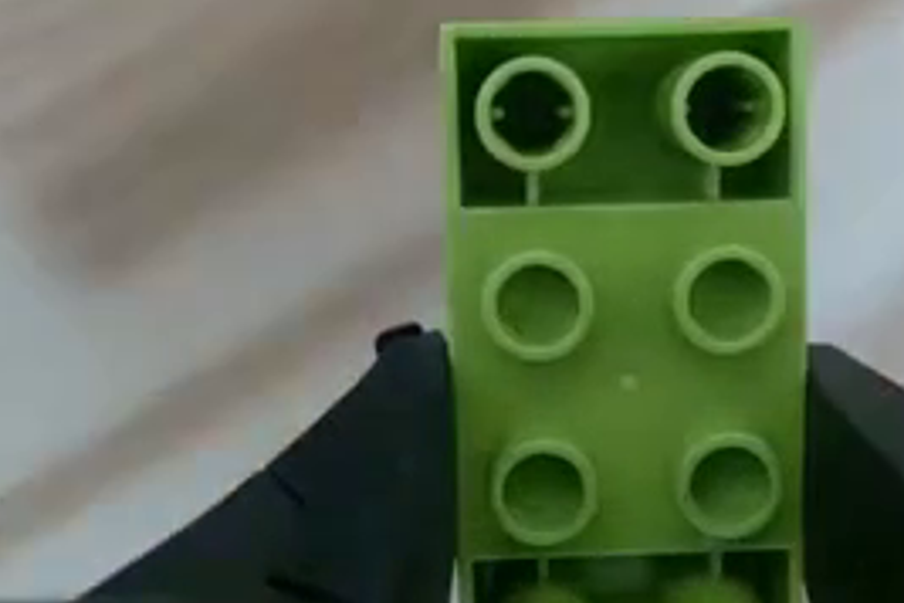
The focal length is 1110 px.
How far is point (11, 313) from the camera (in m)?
0.154
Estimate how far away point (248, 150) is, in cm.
15.5
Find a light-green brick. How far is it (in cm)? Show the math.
Pixel: (628, 364)
Opposite edges: (450, 373), (802, 367)
Size in the image = sqrt((802 - 450)^2 + (373 - 367)^2) = 352 px
Actual size ≈ 3.0 cm
Distance = focal length * actual size / size in the image = 1110 * 3.0 / 352 = 9.5 cm
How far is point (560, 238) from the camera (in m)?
0.095
